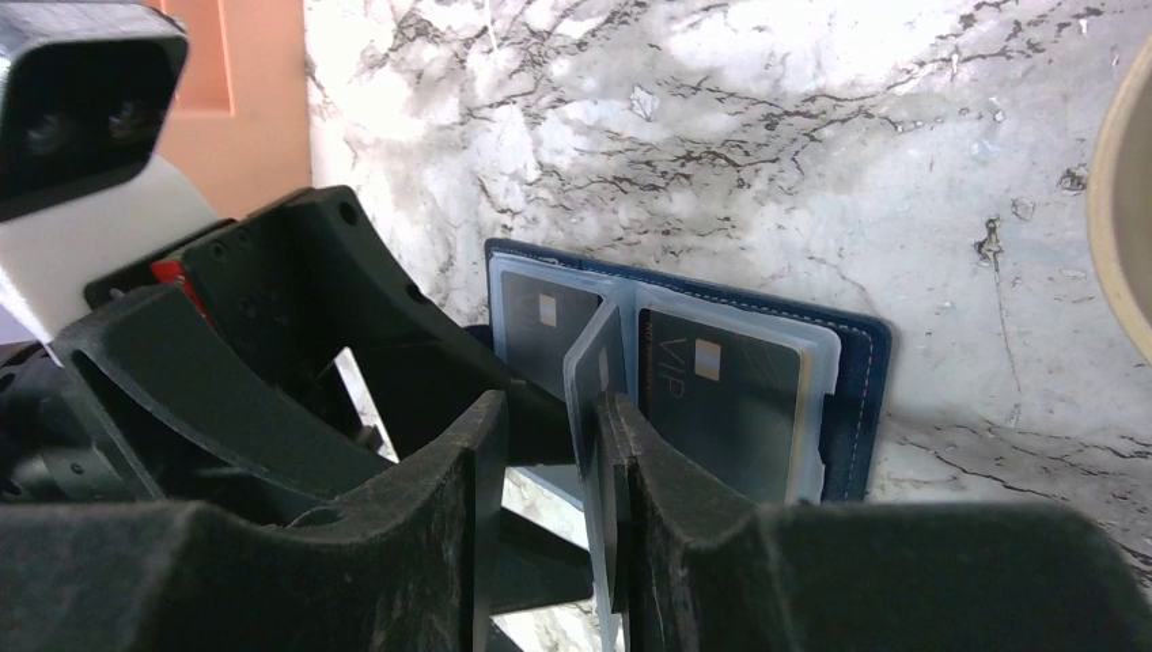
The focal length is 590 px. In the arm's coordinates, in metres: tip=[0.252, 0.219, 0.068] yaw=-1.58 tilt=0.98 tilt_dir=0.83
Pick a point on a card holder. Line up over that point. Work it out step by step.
Card holder: at (849, 421)
Where the gripper would land: (579, 393)
Gap right in the picture ≈ 0.051 m
Gap up in the picture ≈ -0.005 m
Picture right, in the arm's axes = (cos(yaw), sin(yaw)) = (cos(-1.58), sin(-1.58)) = (-0.009, -1.000)
Picture up, in the arm's axes = (-sin(yaw), cos(yaw)) = (1.000, -0.009)
Move = gap right × picture right + gap up × picture up = 0.051 × (-0.009, -1.000) + (-0.005) × (1.000, -0.009) = (-0.005, -0.051) m
Goal = tip + move = (0.252, 0.219) + (-0.005, -0.051) = (0.247, 0.168) m
Distance to move = √((-0.005)² + (-0.051)²) = 0.051 m
Lined up before moving (within 0.02 m)? 0.051 ≥ 0.02, so no
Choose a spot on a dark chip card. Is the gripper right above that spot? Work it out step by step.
Dark chip card: at (722, 379)
Where the gripper would land: (579, 393)
Gap right in the picture ≈ 0.016 m
Gap up in the picture ≈ -0.002 m
Picture right, in the arm's axes = (cos(yaw), sin(yaw)) = (cos(-1.58), sin(-1.58)) = (-0.009, -1.000)
Picture up, in the arm's axes = (-sin(yaw), cos(yaw)) = (1.000, -0.009)
Move = gap right × picture right + gap up × picture up = 0.016 × (-0.009, -1.000) + (-0.002) × (1.000, -0.009) = (-0.002, -0.016) m
Goal = tip + move = (0.252, 0.219) + (-0.002, -0.016) = (0.250, 0.203) m
Distance to move = √((-0.002)² + (-0.016)²) = 0.016 m
Lined up (within 0.02 m)? 0.016 < 0.02, so yes
